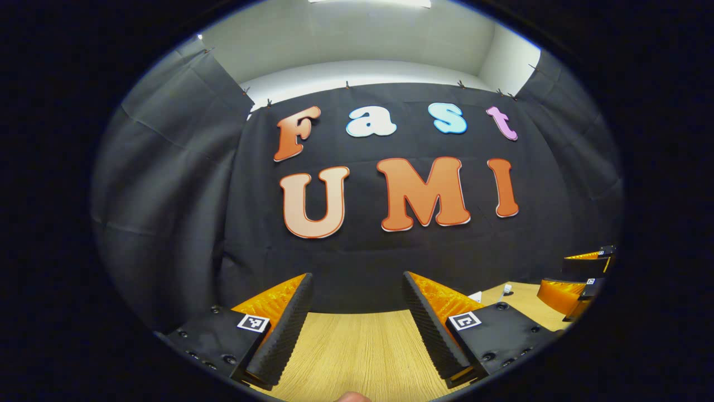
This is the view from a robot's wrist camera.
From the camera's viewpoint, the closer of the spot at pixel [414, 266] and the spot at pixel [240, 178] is the spot at pixel [414, 266].
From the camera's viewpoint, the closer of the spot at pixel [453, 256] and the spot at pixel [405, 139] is the spot at pixel [453, 256].
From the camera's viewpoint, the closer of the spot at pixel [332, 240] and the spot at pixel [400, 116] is the spot at pixel [332, 240].
